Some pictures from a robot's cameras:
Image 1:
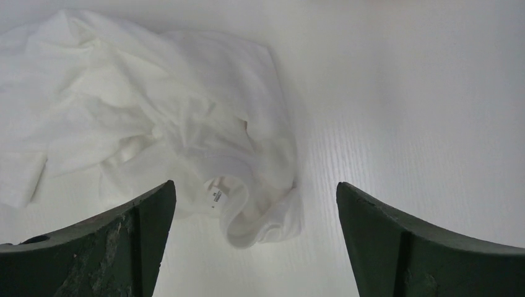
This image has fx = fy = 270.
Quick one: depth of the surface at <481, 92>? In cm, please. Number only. 25.8
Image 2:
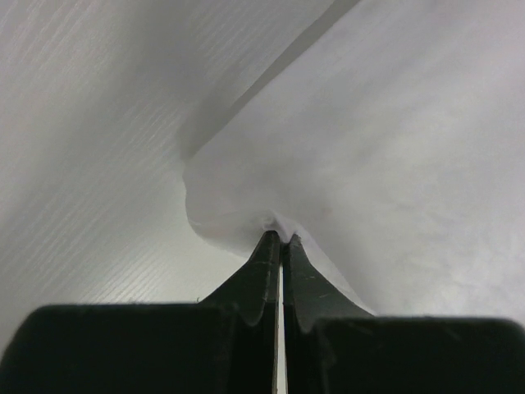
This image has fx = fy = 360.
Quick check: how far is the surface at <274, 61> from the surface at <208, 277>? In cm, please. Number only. 13.6
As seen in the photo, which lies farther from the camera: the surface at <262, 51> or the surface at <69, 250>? surface at <69, 250>
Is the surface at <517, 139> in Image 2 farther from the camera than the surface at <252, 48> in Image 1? Nope.
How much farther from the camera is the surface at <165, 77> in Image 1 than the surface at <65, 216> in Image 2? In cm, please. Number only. 6.4
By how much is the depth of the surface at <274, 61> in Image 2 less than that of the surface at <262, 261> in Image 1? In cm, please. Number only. 11.6
